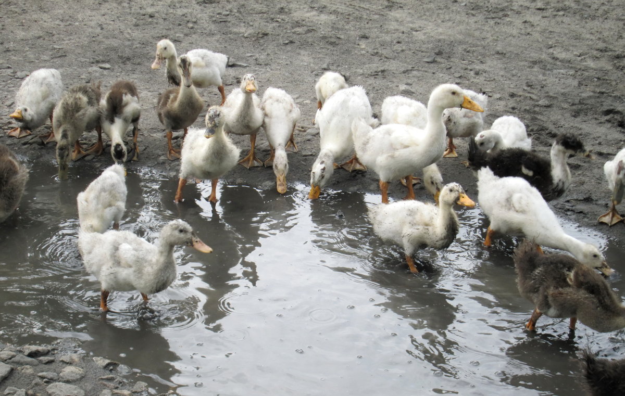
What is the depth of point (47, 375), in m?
4.387
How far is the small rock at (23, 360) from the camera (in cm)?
452.0
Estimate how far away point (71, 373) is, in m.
4.453
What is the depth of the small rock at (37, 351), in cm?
465.2
